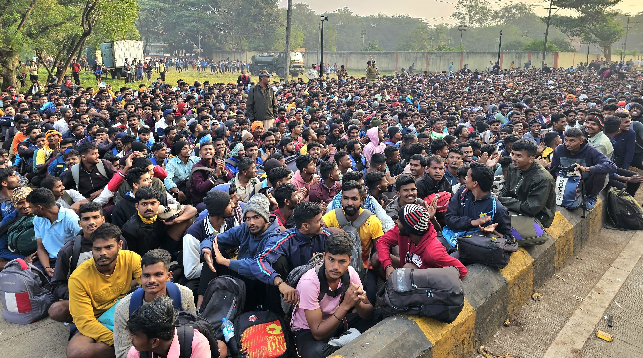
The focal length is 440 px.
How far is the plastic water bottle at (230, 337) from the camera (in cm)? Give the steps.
Edges: (225, 317), (233, 356)
Real size ≈ 32.0 cm
Size in the image = √((233 − 225)² + (356 − 317)²) = 40 px
Distance from the camera = focal length × real size ÷ size in the image = 440 × 32.0 ÷ 40 = 352.0 cm
